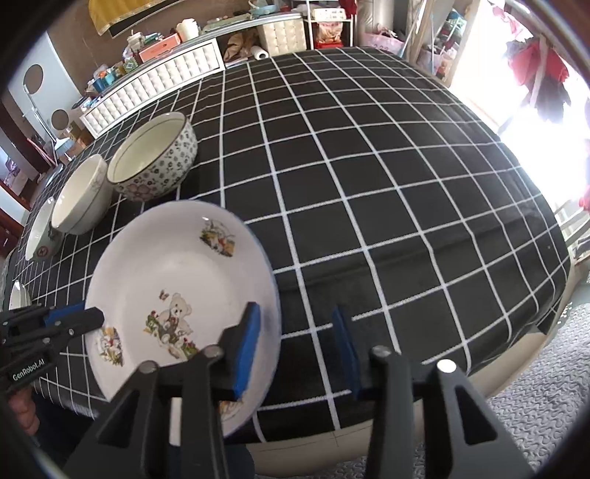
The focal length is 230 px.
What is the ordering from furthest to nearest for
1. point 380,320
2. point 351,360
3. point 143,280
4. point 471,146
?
point 471,146 → point 143,280 → point 380,320 → point 351,360

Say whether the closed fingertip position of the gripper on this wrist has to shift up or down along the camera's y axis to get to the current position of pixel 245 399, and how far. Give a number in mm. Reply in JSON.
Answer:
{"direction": "down", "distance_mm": 45}

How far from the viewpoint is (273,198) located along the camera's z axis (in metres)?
0.189

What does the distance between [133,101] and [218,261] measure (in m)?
1.745

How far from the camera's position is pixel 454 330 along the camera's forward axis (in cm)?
12.6

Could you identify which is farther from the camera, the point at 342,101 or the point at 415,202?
the point at 342,101

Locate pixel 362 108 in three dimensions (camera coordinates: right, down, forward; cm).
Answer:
(8.3, -17.7, 23.3)

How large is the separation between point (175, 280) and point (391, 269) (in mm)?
165

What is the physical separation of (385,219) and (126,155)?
0.280m

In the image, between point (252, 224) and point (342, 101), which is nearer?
point (252, 224)

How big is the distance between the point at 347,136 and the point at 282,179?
8.9 centimetres

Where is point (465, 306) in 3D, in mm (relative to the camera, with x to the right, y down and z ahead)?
(129, 43, 131)

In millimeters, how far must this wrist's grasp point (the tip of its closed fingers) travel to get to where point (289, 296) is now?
25

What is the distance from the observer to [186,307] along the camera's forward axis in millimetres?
151

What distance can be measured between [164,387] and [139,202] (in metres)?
0.232

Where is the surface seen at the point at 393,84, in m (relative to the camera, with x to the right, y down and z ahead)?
(0.155, -0.263, 0.261)

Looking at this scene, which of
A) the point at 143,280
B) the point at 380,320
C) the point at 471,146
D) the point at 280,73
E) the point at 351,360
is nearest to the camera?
the point at 351,360

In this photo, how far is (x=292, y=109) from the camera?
0.800ft

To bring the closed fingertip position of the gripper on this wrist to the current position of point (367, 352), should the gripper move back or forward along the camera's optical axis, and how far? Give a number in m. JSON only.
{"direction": "back", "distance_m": 0.052}

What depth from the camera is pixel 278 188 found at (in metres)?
0.193

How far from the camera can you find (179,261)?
0.165 meters

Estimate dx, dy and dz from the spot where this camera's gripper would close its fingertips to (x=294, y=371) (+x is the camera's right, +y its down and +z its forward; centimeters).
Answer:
(-0.2, 4.3, 0.2)

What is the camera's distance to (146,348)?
13.9cm

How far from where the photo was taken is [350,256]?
0.525ft

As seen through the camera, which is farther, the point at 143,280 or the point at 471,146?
the point at 471,146

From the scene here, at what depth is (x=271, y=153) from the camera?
21.2cm
